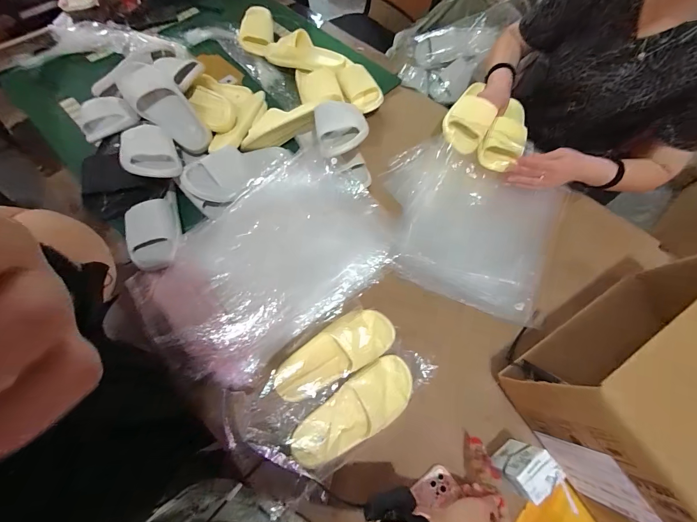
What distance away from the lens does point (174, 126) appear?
0.694 meters

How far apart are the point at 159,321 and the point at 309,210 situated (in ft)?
1.159

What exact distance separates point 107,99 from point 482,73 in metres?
1.032

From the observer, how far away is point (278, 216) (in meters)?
0.629

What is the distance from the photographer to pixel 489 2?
3.231 ft

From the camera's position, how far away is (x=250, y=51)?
2.952 ft

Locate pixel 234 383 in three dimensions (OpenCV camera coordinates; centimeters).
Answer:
(-19.4, 21.0, 51.8)

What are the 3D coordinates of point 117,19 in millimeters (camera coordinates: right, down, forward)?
(-721, -754, 944)

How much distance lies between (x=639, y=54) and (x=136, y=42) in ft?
4.192

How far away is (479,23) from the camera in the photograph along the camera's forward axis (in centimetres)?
94.4

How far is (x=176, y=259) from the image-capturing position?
0.613 meters

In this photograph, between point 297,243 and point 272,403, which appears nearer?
point 272,403

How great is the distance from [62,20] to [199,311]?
1048mm

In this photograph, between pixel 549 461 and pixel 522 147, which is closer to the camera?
pixel 549 461

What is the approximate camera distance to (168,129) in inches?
27.25

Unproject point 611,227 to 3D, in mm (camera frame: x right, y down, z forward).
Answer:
(584, -74, 672)

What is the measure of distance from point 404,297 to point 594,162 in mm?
496

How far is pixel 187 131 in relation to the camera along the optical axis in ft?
2.300

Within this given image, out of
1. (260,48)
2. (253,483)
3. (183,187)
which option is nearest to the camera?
(253,483)

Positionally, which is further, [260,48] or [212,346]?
[260,48]

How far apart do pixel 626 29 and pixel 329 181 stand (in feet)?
2.193

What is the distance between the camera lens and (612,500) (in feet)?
1.407

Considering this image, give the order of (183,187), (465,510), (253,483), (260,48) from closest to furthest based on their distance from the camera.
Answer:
(465,510), (253,483), (183,187), (260,48)
